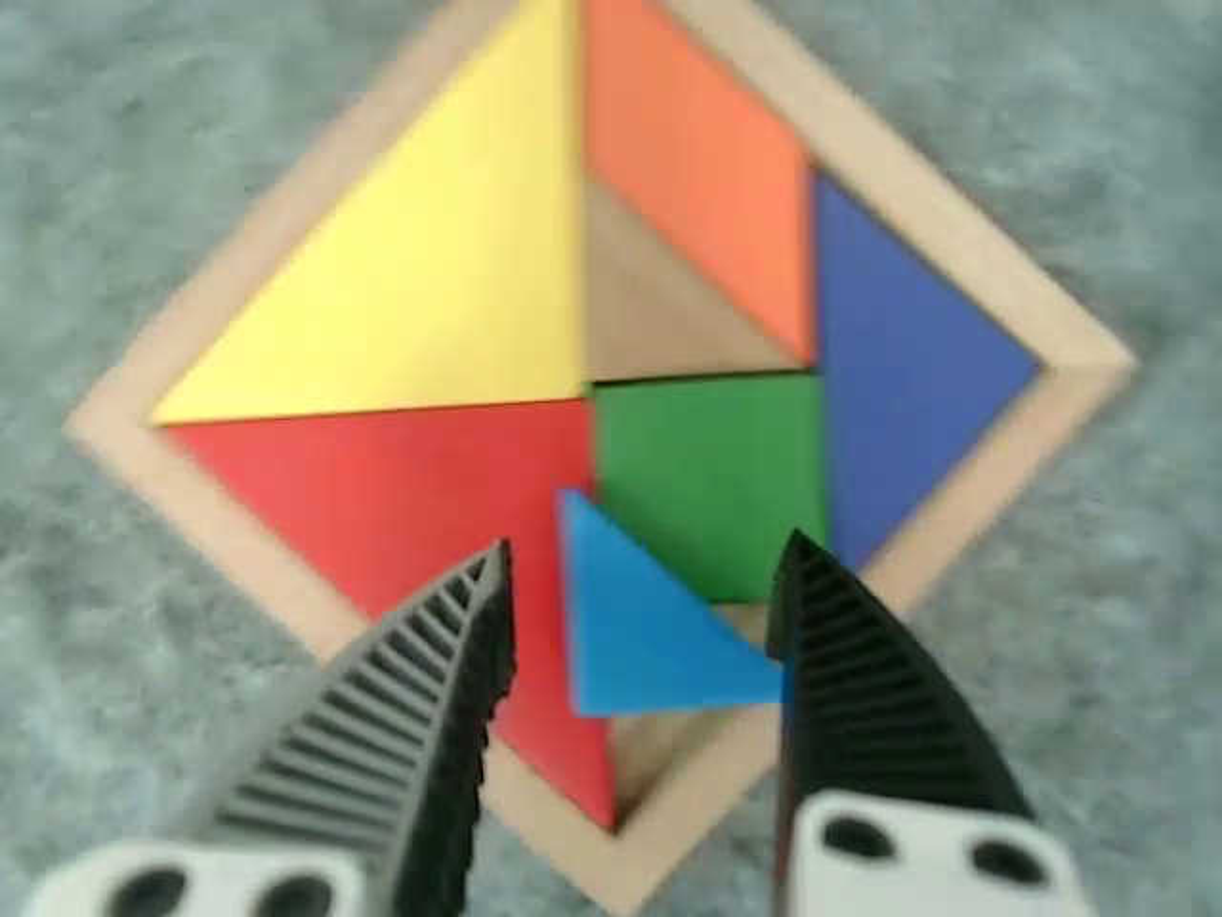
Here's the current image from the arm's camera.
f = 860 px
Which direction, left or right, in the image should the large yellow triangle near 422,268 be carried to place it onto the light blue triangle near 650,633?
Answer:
Right.
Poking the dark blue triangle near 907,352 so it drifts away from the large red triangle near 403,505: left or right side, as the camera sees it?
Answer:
Left.
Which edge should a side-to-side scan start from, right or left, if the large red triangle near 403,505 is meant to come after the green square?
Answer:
Right.
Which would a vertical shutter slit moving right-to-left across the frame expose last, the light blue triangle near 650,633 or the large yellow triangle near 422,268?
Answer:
The large yellow triangle.
